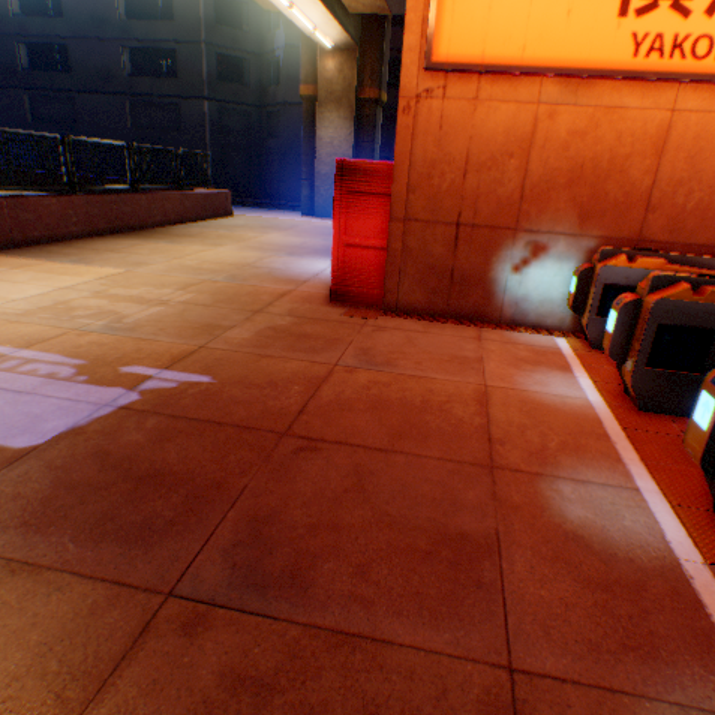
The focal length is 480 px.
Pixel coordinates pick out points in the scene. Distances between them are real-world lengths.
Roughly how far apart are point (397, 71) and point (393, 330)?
27586 millimetres

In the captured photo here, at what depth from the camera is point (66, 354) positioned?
15.8ft

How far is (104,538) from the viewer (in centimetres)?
252

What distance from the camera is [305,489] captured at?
2.99 meters

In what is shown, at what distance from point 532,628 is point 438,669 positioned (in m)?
0.50

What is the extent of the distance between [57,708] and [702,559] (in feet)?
10.2

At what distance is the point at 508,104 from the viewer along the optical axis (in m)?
5.84

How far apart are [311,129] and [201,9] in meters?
16.5

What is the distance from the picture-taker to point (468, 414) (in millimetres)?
4079

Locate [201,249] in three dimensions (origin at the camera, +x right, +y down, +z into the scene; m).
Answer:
(-3.54, -2.47, 11.12)

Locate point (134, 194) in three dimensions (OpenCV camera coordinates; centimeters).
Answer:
(-587, -431, 1292)

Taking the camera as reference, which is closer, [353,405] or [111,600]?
[111,600]

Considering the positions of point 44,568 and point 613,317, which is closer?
point 44,568

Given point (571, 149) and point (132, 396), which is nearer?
point (132, 396)

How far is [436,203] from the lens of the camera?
641cm

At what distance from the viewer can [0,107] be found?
33590 millimetres

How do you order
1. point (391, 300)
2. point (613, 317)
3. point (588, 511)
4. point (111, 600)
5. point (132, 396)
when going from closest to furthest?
point (111, 600) < point (588, 511) < point (132, 396) < point (613, 317) < point (391, 300)

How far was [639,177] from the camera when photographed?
580 centimetres

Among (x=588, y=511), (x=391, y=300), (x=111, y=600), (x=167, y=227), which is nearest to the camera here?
(x=111, y=600)

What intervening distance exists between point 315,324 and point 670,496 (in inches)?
170

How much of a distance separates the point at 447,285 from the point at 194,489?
4.78m

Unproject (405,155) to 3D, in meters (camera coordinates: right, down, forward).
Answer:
(0.64, -2.65, 6.29)

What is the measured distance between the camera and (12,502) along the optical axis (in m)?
2.74
